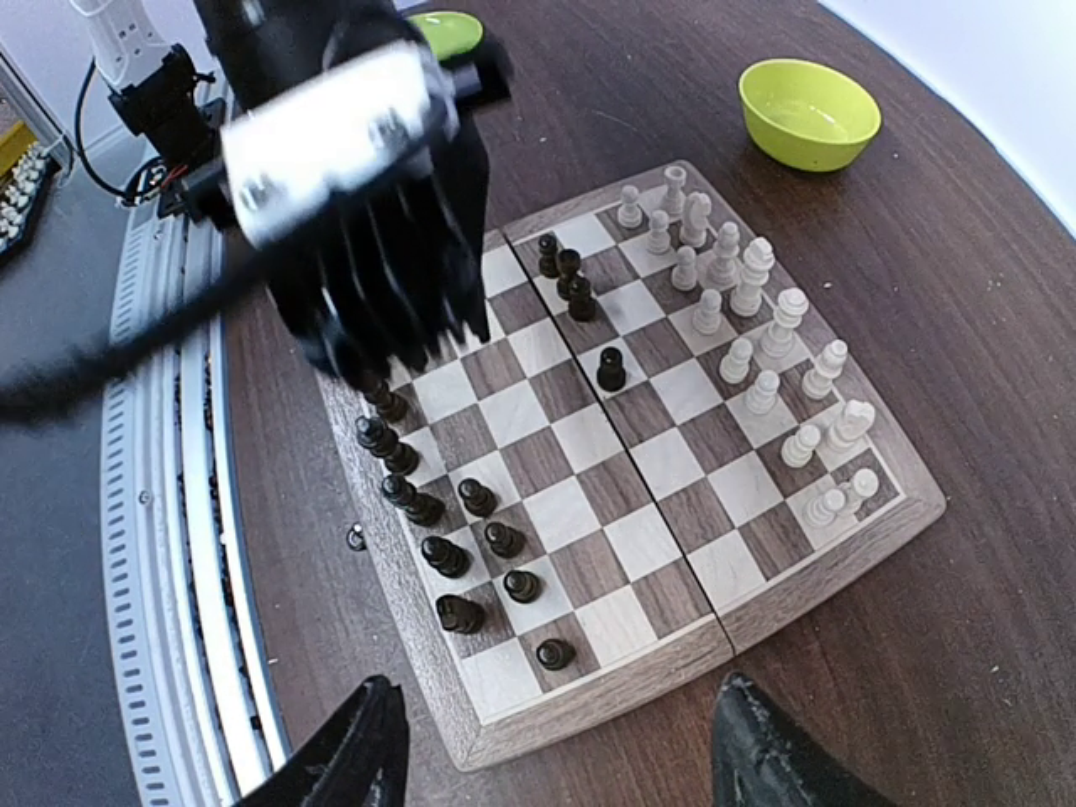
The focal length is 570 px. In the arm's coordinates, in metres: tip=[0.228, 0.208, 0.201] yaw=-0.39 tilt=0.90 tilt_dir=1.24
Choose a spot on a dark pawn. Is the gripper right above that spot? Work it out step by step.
Dark pawn: pixel (479, 500)
Where the gripper would land: (584, 687)
Error right in the image ≈ -0.048 m
Error up in the image ≈ 0.091 m
Image right, in the arm's axes = (cos(yaw), sin(yaw)) = (cos(-0.39), sin(-0.39)) = (0.925, -0.380)
Image up, in the arm's axes = (-sin(yaw), cos(yaw)) = (0.380, 0.925)
Move = error right · image right + error up · image up = -0.048 · (0.925, -0.380) + 0.091 · (0.380, 0.925) = (-0.010, 0.102) m
New position = tip + move = (0.228, 0.208) + (-0.010, 0.102) = (0.218, 0.310) m
Distance to move = √((-0.010)² + 0.102²) = 0.102 m
Lined up (within 0.02 m)? 0.102 ≥ 0.02, so no
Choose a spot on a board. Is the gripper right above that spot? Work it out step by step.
Board: pixel (651, 495)
Where the gripper would land: (584, 687)
Error right in the image ≈ 0.036 m
Error up in the image ≈ 0.092 m
Image right, in the arm's axes = (cos(yaw), sin(yaw)) = (cos(-0.39), sin(-0.39)) = (0.925, -0.380)
Image up, in the arm's axes = (-sin(yaw), cos(yaw)) = (0.380, 0.925)
Move = error right · image right + error up · image up = 0.036 · (0.925, -0.380) + 0.092 · (0.380, 0.925) = (0.068, 0.071) m
New position = tip + move = (0.228, 0.208) + (0.068, 0.071) = (0.296, 0.279) m
Distance to move = √(0.068² + 0.071²) = 0.098 m
Lined up (within 0.02 m)? 0.098 ≥ 0.02, so no
